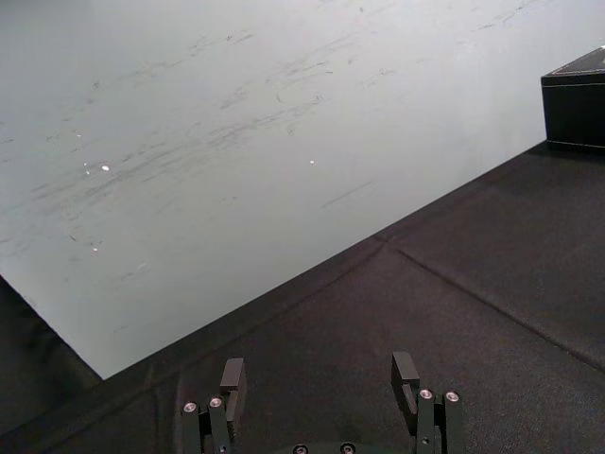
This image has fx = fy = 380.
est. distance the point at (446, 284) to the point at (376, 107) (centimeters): 37.3
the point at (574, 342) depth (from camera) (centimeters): 27.7
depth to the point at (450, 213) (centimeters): 54.2
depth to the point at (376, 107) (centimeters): 66.3
